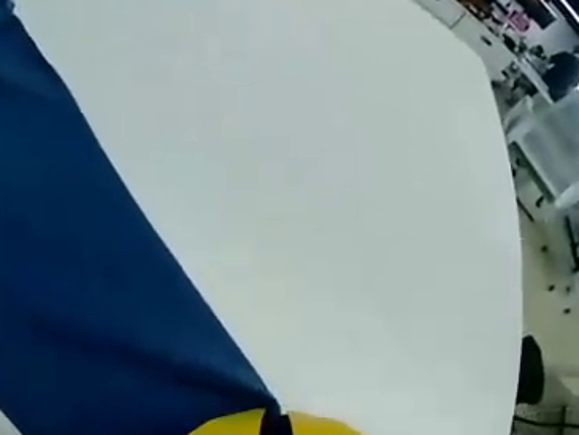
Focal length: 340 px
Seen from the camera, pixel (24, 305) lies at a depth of 92 millimeters.
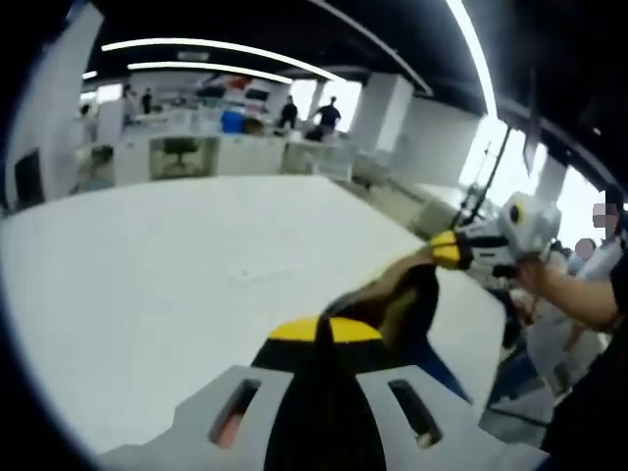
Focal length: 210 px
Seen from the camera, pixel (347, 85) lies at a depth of 5307 millimeters.
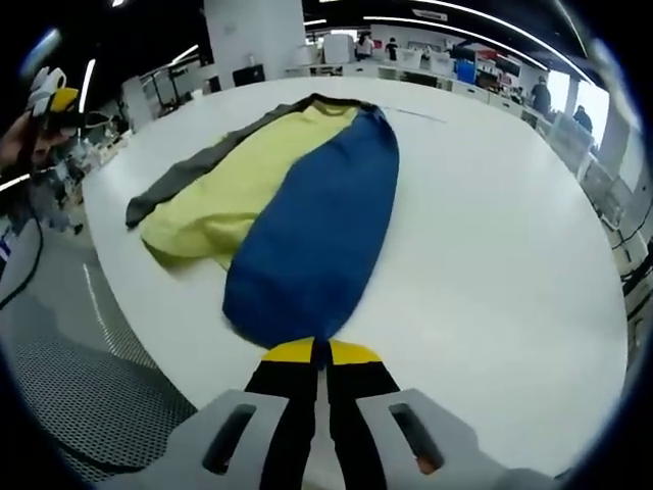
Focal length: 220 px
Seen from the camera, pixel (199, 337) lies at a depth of 126 millimeters.
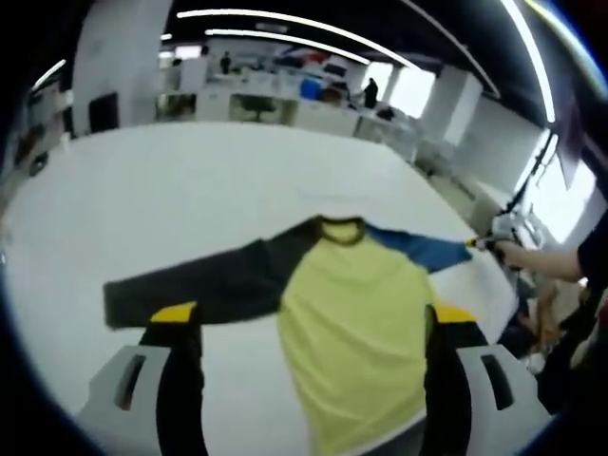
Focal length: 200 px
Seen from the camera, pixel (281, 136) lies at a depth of 834 millimeters.
